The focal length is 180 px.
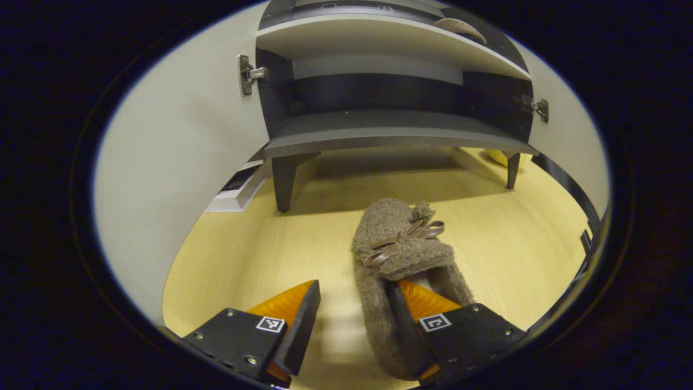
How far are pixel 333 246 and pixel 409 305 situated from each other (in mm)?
142

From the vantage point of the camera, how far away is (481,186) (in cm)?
29.1

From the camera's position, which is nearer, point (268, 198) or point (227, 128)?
point (227, 128)

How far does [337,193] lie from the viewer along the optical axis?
0.301m

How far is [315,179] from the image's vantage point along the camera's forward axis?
13.47 inches

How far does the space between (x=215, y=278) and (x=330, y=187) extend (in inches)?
10.57

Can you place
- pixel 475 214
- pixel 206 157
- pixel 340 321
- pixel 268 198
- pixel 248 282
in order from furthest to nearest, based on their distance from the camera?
pixel 268 198, pixel 475 214, pixel 248 282, pixel 340 321, pixel 206 157

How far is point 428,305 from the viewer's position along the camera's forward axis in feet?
0.266

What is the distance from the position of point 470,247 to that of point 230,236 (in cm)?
36.8

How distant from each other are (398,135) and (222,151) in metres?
0.179

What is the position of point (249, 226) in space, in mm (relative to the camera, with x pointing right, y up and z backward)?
(-168, -55, -254)

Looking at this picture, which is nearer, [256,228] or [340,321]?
[340,321]

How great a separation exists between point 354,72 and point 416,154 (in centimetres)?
28.4

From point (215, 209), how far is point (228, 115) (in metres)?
0.296

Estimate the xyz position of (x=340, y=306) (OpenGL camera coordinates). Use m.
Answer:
(-0.009, -0.129, -0.147)

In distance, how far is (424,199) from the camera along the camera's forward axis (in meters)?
0.269

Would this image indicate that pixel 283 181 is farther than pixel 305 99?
No

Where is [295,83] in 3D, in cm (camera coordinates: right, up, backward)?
(-12.8, 31.0, -31.3)

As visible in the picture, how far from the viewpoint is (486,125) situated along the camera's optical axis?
11.05 inches

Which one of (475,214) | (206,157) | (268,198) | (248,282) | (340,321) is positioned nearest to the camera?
(206,157)

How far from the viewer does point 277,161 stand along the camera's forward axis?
0.218 m

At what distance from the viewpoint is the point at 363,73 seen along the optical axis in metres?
0.316

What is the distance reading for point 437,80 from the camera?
32.3 cm
